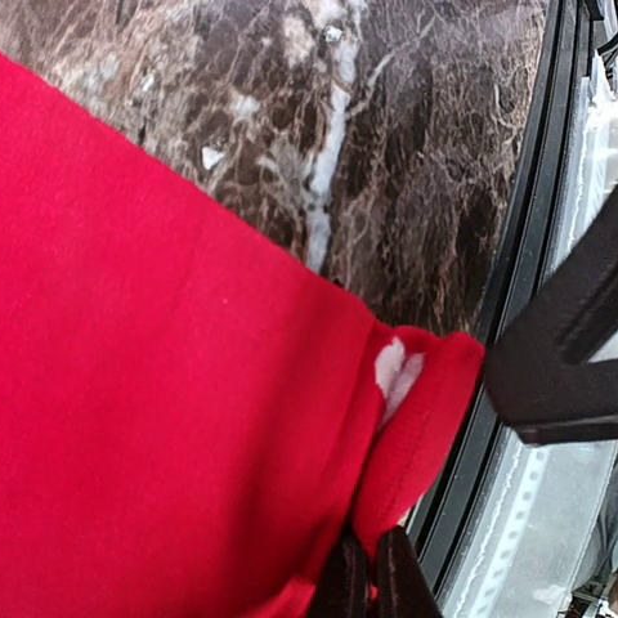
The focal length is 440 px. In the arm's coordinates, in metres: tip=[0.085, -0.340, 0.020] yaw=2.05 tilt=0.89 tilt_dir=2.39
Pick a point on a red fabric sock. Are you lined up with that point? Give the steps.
Red fabric sock: pixel (173, 392)
Going straight down, the gripper lands at: (360, 536)
Error right in the image ≈ -0.038 m
Error up in the image ≈ 0.046 m
Image right, in the arm's axes = (cos(yaw), sin(yaw)) = (cos(2.05), sin(2.05)) = (-0.461, 0.887)
Image up, in the arm's axes = (-sin(yaw), cos(yaw)) = (-0.887, -0.461)
Move = error right × image right + error up × image up = -0.038 × (-0.461, 0.887) + 0.046 × (-0.887, -0.461) = (-0.023, -0.055) m
Goal = tip + move = (0.085, -0.340) + (-0.023, -0.055) = (0.062, -0.395) m
Distance to move = √((-0.023)² + (-0.055)²) = 0.060 m
Lined up (within 0.02 m)? 0.060 ≥ 0.02, so no
